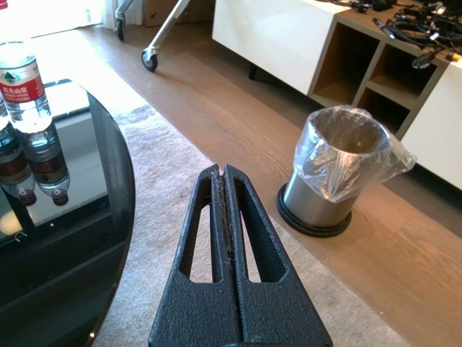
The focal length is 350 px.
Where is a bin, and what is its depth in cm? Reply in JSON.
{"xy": [352, 156], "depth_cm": 78.6}
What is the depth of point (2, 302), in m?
0.363
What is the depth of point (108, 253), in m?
0.413
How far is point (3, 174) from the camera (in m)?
0.484
